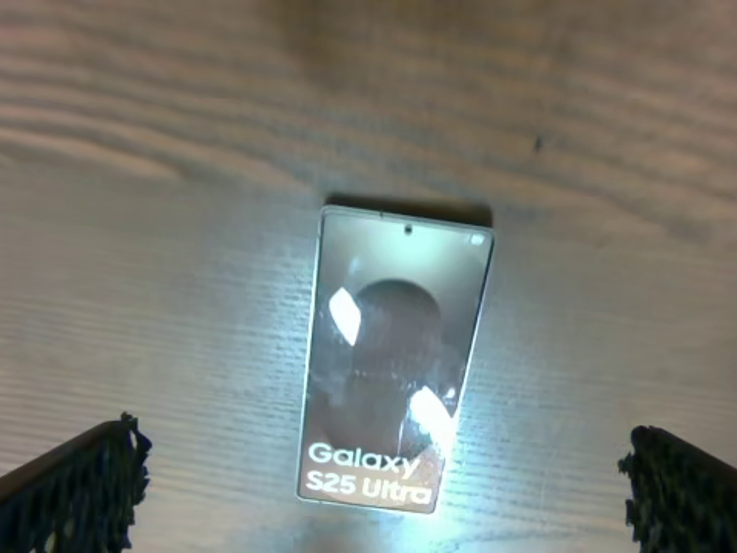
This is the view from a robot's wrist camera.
From this vantage point, how far off is the surface at (376, 245)?
Answer:
roughly 222 mm
i need the depth for the surface at (551, 473)
Answer:
roughly 272 mm
Measure the straight-line distance from the surface at (551, 473) to the surface at (85, 231).
Answer:
roughly 268 mm
Does the surface at (559, 510) appear deeper in the image than the surface at (25, 135)? Yes or no?
Answer:
yes
Can you tell how far the surface at (551, 237) is from the camera?
Answer:
roughly 224 mm
What's the z-distance of the surface at (464, 320) from the camera?
Answer:
roughly 237 mm
Depth reading at the surface at (85, 231)?
Answer:
roughly 233 mm
